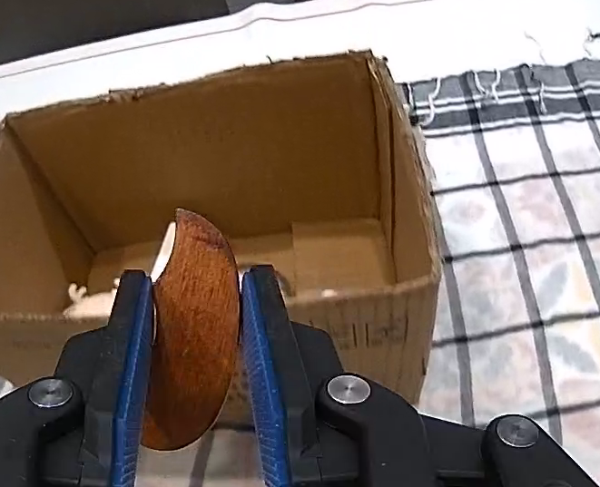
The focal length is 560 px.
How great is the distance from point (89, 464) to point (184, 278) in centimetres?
5.2

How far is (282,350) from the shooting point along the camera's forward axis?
0.095m

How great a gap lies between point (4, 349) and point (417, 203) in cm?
20.4

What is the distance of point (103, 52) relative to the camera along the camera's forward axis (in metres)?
0.619

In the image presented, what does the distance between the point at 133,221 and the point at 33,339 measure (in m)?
0.168

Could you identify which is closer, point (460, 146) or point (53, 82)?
point (460, 146)

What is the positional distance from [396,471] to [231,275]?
6.3 centimetres

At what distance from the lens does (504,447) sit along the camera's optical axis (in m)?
0.075

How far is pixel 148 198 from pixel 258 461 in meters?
0.188

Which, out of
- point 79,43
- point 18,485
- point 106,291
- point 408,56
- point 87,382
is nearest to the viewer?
point 18,485

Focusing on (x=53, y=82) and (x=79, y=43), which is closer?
(x=53, y=82)

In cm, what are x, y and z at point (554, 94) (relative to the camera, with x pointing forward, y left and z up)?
(45.7, -23.4, 12.1)

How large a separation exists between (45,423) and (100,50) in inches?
25.22

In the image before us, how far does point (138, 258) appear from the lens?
0.403 metres

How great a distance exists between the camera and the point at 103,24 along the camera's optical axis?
635mm

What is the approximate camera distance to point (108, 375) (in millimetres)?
85

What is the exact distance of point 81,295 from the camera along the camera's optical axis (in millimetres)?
364

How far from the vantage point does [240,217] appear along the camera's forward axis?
1.277ft

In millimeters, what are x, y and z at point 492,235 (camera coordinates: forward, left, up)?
(385, -138, 2)

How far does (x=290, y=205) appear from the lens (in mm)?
383

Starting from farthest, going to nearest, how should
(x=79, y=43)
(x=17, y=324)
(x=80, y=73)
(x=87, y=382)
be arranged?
(x=79, y=43)
(x=80, y=73)
(x=17, y=324)
(x=87, y=382)

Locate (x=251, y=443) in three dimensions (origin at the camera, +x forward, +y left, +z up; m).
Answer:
(0.325, 0.025, -0.122)

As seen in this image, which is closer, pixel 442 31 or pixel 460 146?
pixel 460 146
